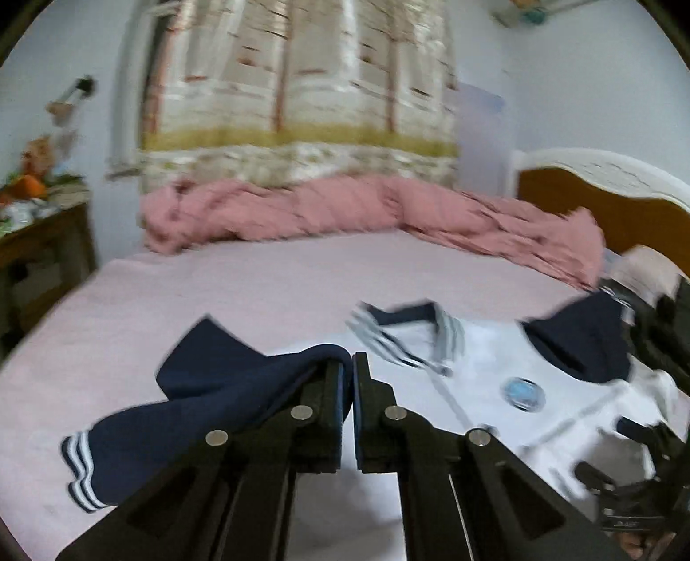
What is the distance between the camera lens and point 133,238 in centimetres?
101.8

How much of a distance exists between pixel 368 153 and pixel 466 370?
1.009 meters

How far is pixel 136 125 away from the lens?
88.4cm

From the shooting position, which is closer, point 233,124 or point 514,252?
point 514,252

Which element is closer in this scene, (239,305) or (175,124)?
(239,305)

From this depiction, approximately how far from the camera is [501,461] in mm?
47

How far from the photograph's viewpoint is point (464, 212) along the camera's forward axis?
2.892 ft

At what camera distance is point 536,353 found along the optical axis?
36.4 cm

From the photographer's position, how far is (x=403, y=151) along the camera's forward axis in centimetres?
115.9

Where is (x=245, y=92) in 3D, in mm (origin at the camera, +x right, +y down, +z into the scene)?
(-423, -813, 912)

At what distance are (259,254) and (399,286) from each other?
0.395 meters

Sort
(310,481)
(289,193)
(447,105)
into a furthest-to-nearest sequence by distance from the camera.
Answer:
1. (447,105)
2. (289,193)
3. (310,481)

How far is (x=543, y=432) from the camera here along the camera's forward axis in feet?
0.717

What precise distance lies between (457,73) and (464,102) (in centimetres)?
18.6

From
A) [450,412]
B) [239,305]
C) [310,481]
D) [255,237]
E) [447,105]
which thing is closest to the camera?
[310,481]

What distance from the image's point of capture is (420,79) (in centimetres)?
103.7

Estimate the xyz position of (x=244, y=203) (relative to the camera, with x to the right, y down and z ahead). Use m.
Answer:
(-0.335, -0.258, 0.846)

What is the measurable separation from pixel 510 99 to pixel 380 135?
1.051 metres

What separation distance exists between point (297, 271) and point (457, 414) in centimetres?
47.1

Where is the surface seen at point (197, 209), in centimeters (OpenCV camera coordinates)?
(-46.0, -22.5, 74.2)

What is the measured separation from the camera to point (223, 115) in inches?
35.31

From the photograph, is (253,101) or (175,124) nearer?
(175,124)

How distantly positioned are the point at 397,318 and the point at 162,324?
41.0 centimetres
